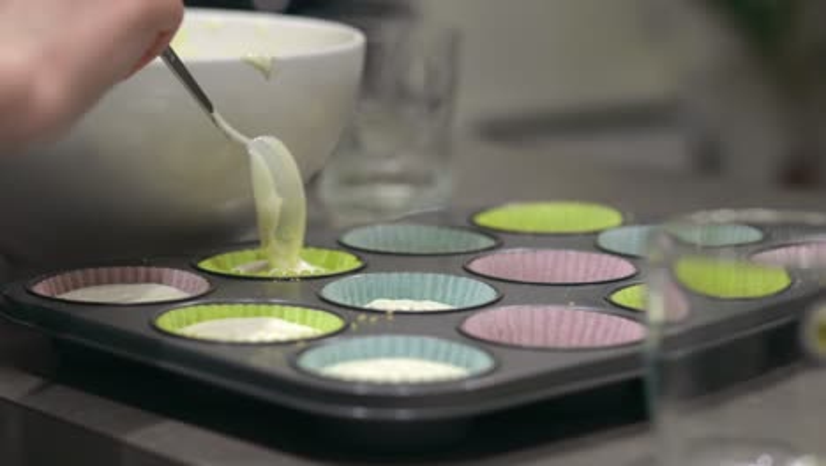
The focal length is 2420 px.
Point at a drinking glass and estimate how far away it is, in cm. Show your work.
Position in the image: (396, 126)
Opposite edges: (371, 219), (424, 23)
Size in pixels = √((424 − 371)² + (219 − 23)²) = 203 px
Actual size ≈ 10.8 cm
Distance from the camera = focal length × actual size / size in pixels = 2420 × 10.8 / 203 = 128.7 cm
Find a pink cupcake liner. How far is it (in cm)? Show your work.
Position in the image: (120, 278)
Opposite edges: (30, 286), (205, 279)
Size in pixels = √((205 − 30)² + (286 − 279)²) = 175 px
Actual size ≈ 7.1 cm
Distance from the camera = focal length × actual size / size in pixels = 2420 × 7.1 / 175 = 98.2 cm
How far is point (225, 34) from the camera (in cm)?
113.8
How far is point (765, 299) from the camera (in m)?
0.87
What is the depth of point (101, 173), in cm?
100.1
